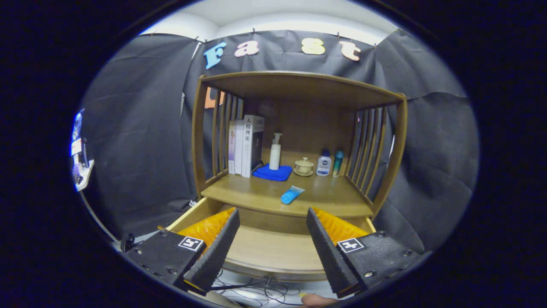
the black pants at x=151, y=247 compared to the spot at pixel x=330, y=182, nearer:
not in view
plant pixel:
not in frame
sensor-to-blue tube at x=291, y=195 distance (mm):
358
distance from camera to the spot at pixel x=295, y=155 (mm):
599
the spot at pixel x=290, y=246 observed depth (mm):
304
